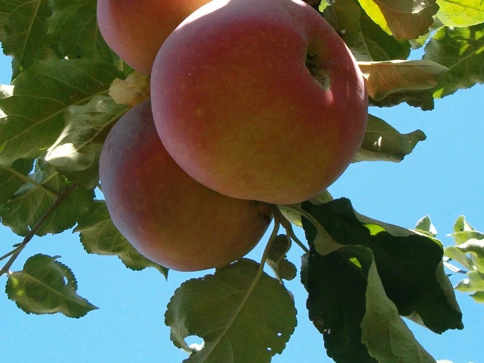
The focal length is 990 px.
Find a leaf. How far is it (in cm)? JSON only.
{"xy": [392, 261], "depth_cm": 38.1}
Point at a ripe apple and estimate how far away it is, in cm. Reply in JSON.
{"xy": [259, 99], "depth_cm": 32.4}
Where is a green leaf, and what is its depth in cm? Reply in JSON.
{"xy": [227, 337], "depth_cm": 39.4}
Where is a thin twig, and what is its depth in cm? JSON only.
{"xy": [34, 230], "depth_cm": 48.9}
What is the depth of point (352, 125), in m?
0.340
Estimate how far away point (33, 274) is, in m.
0.512
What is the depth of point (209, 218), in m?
0.373
